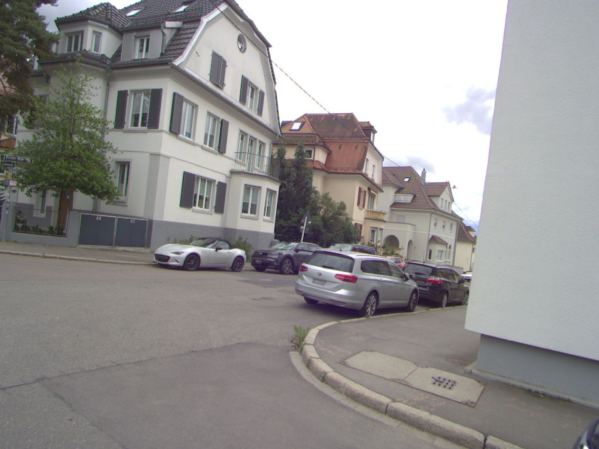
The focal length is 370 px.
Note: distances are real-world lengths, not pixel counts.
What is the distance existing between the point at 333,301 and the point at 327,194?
89.4 feet

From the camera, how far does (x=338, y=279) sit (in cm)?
810

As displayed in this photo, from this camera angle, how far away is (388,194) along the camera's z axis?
53543 millimetres

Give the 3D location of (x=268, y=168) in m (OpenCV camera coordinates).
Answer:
(-2.17, -3.77, 25.90)

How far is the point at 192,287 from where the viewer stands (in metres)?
9.36

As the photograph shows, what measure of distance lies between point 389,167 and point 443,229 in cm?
1338

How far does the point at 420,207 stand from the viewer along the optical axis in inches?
2014

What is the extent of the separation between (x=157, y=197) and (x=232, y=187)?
5.71m

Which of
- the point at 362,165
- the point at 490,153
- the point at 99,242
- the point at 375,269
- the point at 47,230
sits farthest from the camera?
the point at 362,165

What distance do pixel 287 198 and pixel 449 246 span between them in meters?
37.9

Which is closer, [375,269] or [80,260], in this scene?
[375,269]

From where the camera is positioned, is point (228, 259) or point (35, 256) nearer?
point (35, 256)

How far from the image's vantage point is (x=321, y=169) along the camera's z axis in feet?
109

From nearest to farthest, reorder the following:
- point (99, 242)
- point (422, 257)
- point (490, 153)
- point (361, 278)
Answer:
1. point (490, 153)
2. point (361, 278)
3. point (99, 242)
4. point (422, 257)

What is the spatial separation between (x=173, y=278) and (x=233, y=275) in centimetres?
326

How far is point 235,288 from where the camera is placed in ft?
33.3

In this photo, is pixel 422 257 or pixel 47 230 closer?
pixel 47 230

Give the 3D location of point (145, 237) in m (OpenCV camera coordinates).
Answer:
(-6.87, 0.58, 16.55)

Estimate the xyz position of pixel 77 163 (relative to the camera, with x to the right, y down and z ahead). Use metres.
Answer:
(-8.37, -2.20, 14.14)

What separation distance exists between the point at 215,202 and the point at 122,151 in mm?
5320

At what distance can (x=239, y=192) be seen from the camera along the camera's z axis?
21.8 metres

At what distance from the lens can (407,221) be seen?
5261 centimetres

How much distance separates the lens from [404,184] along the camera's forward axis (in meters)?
56.7
